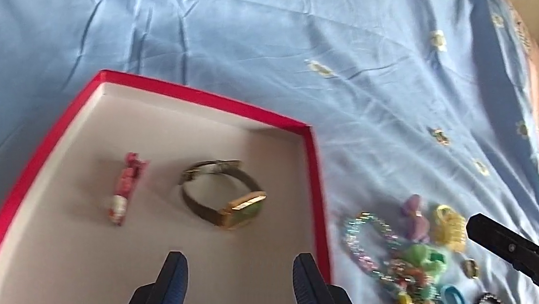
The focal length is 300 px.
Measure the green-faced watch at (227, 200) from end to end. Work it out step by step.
Physical size ~ 6.0 cm
Edge pixels: (197, 163), (245, 223)
Size in the image = sqrt((245 - 197)**2 + (223 - 163)**2) = 77 px
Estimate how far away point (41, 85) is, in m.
0.27
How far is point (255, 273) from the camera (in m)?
0.20
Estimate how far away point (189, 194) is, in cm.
21.0
